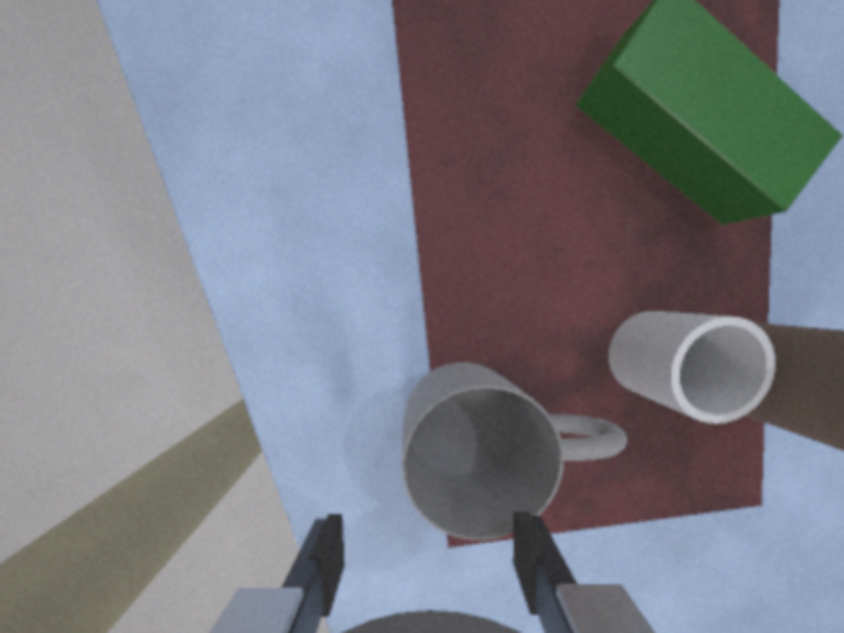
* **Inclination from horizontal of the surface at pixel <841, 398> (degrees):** 90
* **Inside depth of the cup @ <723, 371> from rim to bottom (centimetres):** 5.0
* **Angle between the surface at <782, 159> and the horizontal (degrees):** 0
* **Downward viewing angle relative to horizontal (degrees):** 85
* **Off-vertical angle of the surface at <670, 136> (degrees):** 0
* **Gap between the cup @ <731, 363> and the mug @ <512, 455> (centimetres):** 2.4
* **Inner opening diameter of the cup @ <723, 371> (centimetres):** 4.2
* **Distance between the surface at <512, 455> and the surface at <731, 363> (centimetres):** 12.1
